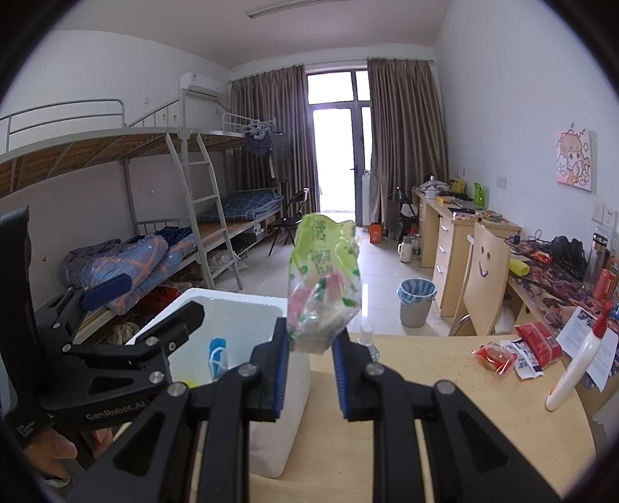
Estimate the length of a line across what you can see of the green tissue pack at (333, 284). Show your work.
Actual size ≈ 3.4 cm
Endpoints: (288, 283), (361, 285)
Size in the image = √((361 − 288)² + (285 − 283)²) = 73 px
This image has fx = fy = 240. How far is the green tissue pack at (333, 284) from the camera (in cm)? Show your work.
Distance from the camera = focal length × actual size ÷ size in the image = 240 × 3.4 ÷ 73 = 11.2 cm
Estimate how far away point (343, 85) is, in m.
2.822
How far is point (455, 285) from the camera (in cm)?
139.9
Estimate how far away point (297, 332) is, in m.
0.098
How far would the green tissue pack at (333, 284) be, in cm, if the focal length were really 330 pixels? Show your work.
Distance from the camera = focal length × actual size ÷ size in the image = 330 × 3.4 ÷ 73 = 15.4 cm
